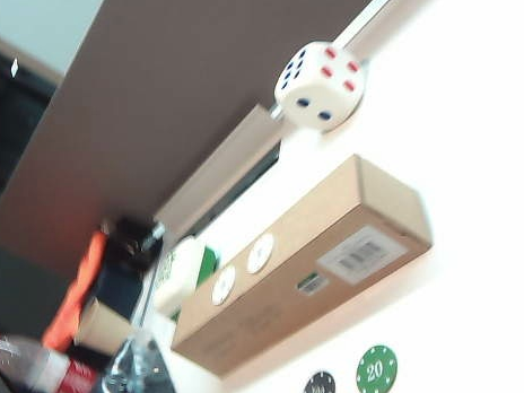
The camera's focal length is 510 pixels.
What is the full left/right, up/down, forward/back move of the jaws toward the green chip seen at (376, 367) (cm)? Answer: It's 14.1 centimeters to the right, 25.1 centimeters down and 17.2 centimeters forward.
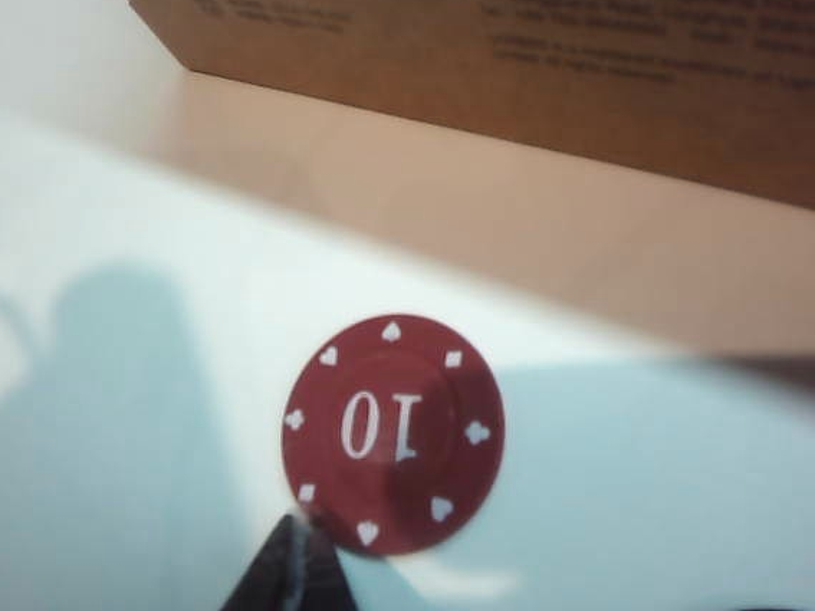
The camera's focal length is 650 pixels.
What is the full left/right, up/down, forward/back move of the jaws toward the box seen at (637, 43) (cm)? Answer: It's 4.4 centimeters to the right, 6.2 centimeters up and 2.6 centimeters forward.
